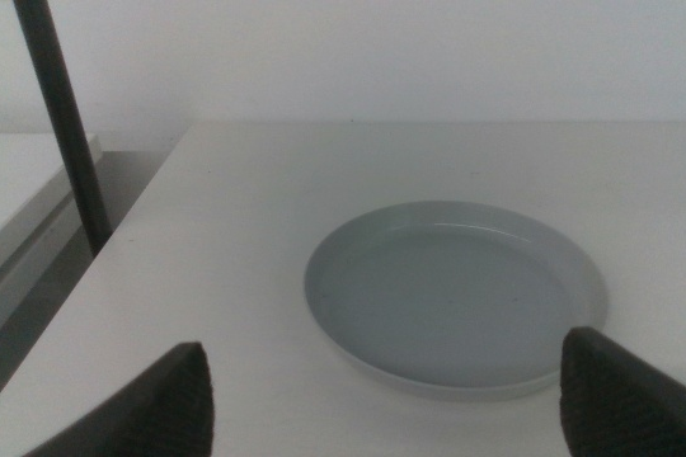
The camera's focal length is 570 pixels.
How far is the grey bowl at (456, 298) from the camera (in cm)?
35.5
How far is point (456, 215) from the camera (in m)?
0.443
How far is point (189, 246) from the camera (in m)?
0.434
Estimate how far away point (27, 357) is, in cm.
33.5
